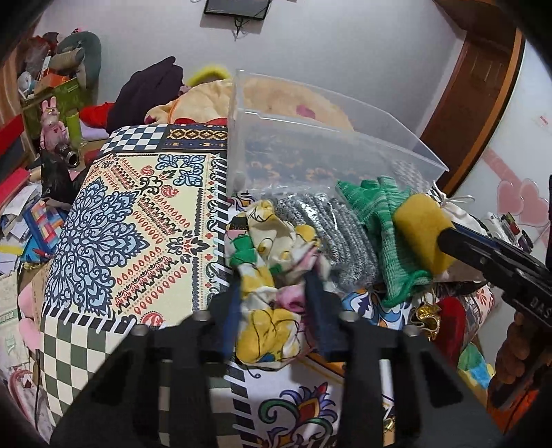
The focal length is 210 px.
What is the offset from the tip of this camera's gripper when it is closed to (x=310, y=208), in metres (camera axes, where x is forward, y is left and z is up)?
(0.020, -0.024, 0.045)

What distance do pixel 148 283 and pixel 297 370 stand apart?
10.5cm

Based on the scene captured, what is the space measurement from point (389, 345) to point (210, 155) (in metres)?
0.22

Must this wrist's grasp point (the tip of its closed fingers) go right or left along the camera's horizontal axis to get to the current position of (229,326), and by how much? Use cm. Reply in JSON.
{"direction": "left", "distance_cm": 1.9}

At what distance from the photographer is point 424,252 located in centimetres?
12.5

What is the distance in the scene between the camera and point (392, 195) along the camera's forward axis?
0.16m

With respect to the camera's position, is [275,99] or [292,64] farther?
[292,64]

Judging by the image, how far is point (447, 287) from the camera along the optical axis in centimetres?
16.6

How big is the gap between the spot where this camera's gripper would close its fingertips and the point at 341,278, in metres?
0.04

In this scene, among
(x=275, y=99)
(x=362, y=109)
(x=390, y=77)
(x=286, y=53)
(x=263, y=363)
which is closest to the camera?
(x=263, y=363)

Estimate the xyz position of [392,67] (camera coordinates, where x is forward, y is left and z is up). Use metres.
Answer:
(1.274, -1.019, 1.364)

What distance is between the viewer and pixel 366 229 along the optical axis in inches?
5.99

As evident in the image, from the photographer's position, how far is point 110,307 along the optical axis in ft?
0.31

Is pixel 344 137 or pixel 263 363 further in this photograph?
pixel 344 137

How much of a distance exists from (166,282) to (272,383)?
0.09 meters

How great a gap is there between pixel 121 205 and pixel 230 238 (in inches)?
4.03

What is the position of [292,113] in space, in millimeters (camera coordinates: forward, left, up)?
(275, -23, 157)

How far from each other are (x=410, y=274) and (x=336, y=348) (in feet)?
0.32

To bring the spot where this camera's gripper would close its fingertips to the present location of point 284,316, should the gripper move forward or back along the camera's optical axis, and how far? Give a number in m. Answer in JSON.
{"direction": "back", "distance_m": 0.033}

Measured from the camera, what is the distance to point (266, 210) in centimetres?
14.3

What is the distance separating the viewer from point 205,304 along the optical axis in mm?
115

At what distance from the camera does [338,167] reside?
0.17 m

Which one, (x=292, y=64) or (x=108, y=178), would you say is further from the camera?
(x=292, y=64)

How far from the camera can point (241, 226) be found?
0.14 meters

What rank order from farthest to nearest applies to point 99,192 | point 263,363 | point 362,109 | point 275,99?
point 362,109 > point 275,99 > point 99,192 > point 263,363

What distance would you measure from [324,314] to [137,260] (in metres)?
0.12

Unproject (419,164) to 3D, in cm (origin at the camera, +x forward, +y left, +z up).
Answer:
(18.5, -15.3, 6.2)
